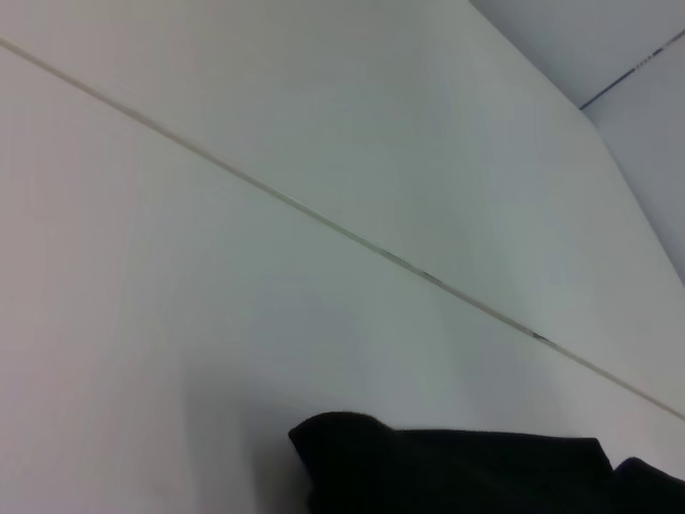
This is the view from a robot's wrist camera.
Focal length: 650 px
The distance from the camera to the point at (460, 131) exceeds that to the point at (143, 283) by three hundred twenty millimetres.
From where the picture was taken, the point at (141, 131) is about two hundred fifty millimetres away.
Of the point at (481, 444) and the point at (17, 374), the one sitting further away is the point at (481, 444).
